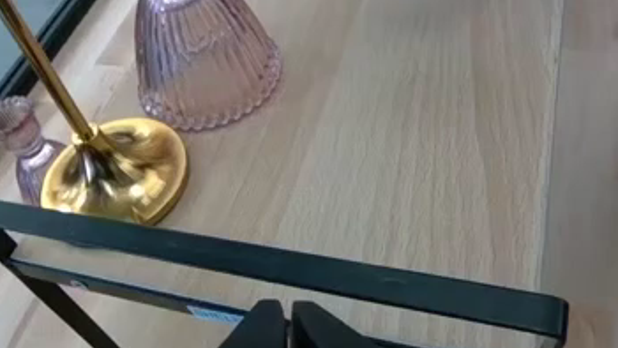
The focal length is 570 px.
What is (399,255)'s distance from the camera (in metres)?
0.201

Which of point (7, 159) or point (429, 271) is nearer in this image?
point (429, 271)

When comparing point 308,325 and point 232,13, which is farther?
point 232,13

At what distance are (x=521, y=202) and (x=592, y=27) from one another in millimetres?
325

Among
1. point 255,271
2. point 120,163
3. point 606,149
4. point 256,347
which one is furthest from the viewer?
point 606,149

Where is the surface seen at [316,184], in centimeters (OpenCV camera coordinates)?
(0.2, 0.5, 22.5)

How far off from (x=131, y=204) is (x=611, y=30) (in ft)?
1.328

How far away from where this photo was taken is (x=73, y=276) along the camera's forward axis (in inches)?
8.48

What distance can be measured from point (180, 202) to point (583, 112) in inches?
12.29

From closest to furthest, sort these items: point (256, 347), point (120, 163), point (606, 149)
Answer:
point (256, 347) < point (120, 163) < point (606, 149)

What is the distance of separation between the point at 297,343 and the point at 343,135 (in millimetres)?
153

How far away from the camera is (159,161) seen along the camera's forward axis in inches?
9.14

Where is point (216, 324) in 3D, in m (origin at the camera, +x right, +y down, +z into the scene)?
(-0.059, 0.095, 0.352)

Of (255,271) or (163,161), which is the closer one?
(255,271)

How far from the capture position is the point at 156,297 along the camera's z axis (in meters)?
0.205

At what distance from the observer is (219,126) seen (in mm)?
252

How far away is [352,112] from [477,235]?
0.076 meters

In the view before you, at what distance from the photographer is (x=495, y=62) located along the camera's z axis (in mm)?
254

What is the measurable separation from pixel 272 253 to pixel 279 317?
0.250 ft

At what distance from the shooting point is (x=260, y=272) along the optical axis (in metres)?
0.168

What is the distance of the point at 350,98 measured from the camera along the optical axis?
0.830ft

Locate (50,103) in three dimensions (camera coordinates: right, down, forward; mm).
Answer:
(-246, -68, 523)

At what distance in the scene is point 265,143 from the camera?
243mm
